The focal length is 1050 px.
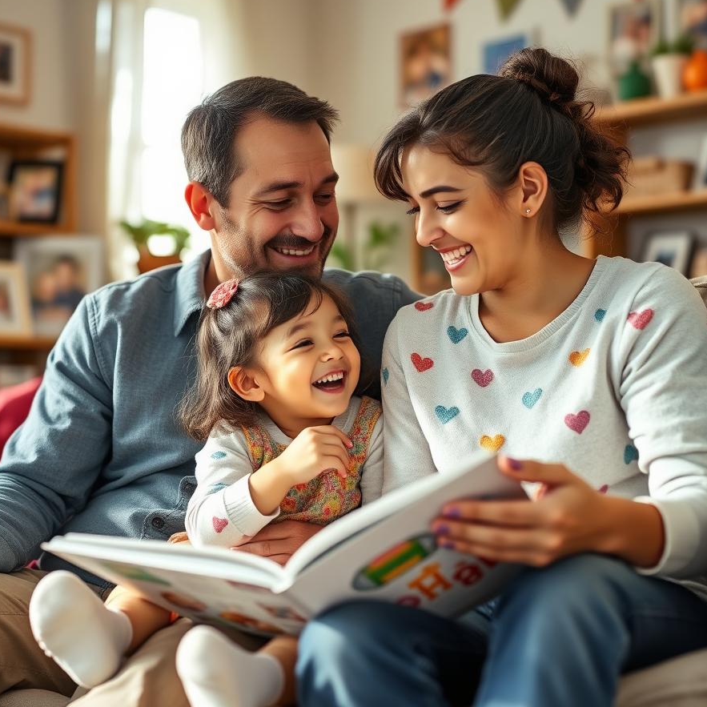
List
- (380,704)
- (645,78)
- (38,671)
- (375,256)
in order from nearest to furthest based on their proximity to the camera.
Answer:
(380,704)
(38,671)
(645,78)
(375,256)

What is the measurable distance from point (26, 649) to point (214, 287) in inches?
28.6

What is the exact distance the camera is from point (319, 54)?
18.9ft

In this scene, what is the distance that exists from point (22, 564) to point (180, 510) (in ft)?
0.83

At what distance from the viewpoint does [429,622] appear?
112cm

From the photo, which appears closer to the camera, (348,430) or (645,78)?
(348,430)

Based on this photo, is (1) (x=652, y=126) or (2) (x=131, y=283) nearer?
(2) (x=131, y=283)

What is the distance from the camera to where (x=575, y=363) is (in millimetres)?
1404

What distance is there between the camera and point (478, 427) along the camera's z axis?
1.46m

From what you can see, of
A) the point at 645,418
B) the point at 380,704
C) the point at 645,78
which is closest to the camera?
the point at 380,704

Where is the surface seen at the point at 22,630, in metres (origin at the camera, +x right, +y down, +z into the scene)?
(-0.47, 0.39, 1.51)

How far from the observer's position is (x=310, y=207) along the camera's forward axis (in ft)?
6.03

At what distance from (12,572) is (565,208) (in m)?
1.00

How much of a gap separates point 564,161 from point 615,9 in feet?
11.2

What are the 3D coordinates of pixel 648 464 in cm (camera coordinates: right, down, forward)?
(36, 13, 127)

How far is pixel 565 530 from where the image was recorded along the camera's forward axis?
3.37 feet

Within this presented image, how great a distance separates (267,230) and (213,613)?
0.79 metres

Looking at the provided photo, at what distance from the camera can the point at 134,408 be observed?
175 centimetres

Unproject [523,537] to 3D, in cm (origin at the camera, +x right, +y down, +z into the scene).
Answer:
(16, 18, 102)

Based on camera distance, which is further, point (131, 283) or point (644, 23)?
point (644, 23)

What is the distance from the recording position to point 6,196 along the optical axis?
4629 millimetres

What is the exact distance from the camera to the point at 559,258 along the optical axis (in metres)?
1.50

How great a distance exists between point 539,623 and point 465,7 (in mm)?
4539
